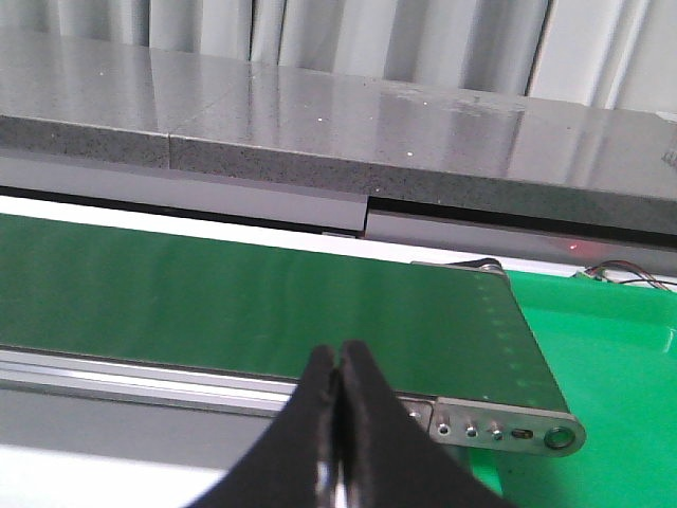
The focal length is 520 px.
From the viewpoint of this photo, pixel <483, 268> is 0.422 metres away.
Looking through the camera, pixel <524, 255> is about 0.612 metres away.
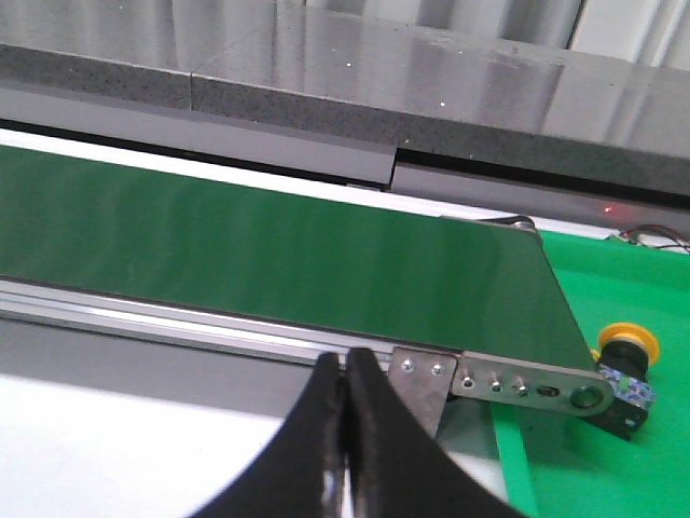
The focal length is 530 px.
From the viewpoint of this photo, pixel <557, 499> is 0.288 metres away.
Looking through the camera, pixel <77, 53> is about 0.547 metres away.
